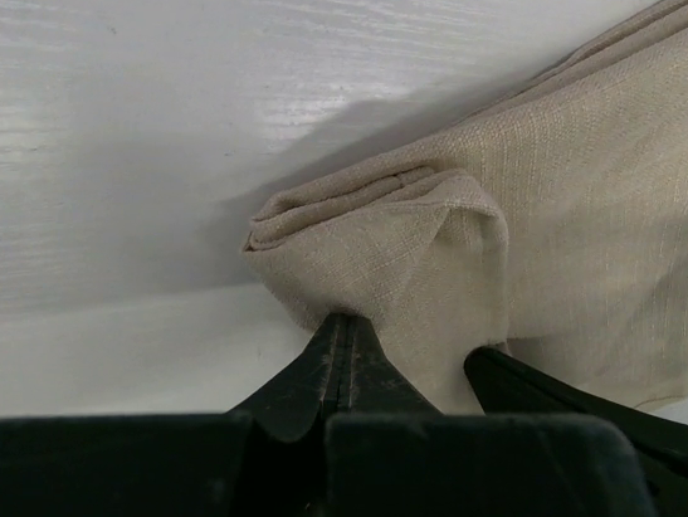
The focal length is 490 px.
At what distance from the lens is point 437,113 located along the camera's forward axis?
0.14m

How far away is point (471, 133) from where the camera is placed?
0.14 meters

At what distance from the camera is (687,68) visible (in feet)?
0.50

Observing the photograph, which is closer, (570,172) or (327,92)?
(327,92)

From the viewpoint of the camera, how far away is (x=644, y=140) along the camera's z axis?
16.8cm

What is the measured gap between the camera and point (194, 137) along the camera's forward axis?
0.414ft

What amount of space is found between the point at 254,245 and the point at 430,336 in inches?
3.18

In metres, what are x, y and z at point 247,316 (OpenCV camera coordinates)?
(-0.032, 0.019, 0.165)

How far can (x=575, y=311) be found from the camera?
217 millimetres

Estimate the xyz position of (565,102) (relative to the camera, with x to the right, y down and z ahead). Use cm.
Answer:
(6.6, -4.7, 14.4)

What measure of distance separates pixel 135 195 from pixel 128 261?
21mm

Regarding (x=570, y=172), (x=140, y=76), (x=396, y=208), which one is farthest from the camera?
(x=570, y=172)

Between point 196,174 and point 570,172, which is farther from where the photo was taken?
point 570,172

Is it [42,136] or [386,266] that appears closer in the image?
[42,136]

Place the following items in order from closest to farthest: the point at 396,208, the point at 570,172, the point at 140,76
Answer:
the point at 140,76 < the point at 396,208 < the point at 570,172

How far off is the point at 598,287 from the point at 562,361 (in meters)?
0.04

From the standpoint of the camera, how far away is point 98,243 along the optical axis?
134 millimetres

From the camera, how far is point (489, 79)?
142 mm

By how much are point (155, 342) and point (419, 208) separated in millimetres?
94

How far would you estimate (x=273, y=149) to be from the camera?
0.440ft

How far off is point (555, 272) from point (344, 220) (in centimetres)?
10.6

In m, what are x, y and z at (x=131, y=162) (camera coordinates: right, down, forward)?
(-0.053, -0.024, 0.125)
